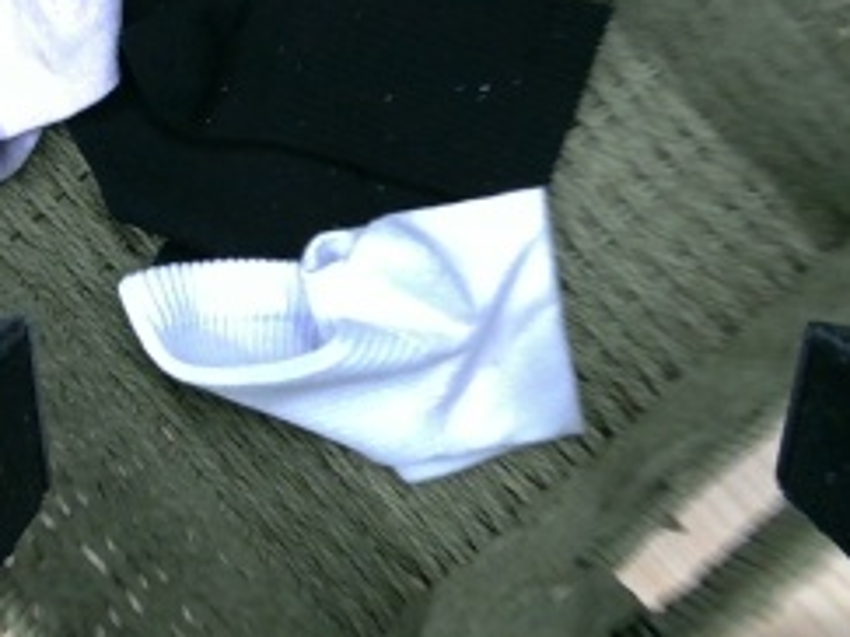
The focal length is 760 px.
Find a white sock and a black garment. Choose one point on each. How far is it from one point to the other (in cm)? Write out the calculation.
White sock: pixel (390, 341), depth ~ 20.9 cm
Black garment: pixel (358, 64), depth ~ 24.1 cm
Difference in the image plane ~ 8.6 cm
Depth difference = 24.1 - 20.9 = 3.2 cm
Total distance = sqrt(difference in the image plane**2 + depth difference**2) = sqrt(8.6**2 + 3.2**2) = 9.2 cm
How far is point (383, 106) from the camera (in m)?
0.24
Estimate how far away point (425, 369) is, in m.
0.22
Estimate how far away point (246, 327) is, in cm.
22.4
